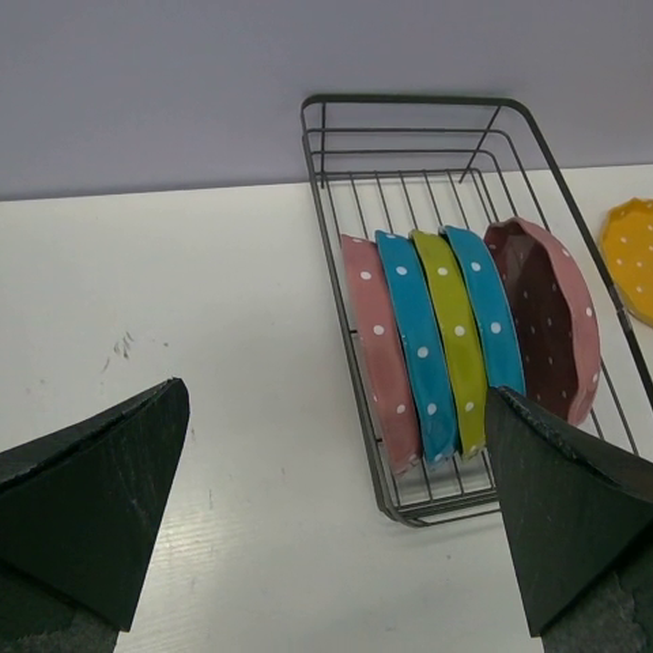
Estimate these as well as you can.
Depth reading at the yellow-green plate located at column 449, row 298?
35.7cm.
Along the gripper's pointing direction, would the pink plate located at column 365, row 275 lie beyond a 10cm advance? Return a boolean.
True
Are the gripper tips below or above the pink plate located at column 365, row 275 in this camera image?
Below.
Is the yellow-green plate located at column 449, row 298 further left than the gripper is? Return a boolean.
False
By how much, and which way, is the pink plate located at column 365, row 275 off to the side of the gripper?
1.0cm right.
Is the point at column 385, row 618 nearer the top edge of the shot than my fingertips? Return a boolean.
False.
